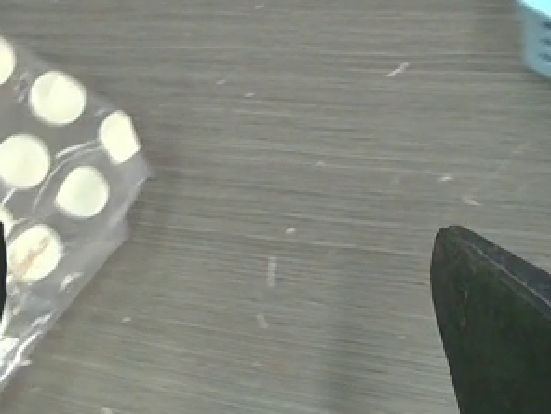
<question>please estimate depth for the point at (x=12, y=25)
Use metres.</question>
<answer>0.508 m</answer>
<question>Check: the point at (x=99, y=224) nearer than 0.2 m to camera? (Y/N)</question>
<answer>N</answer>
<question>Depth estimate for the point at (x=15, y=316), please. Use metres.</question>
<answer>0.386 m</answer>
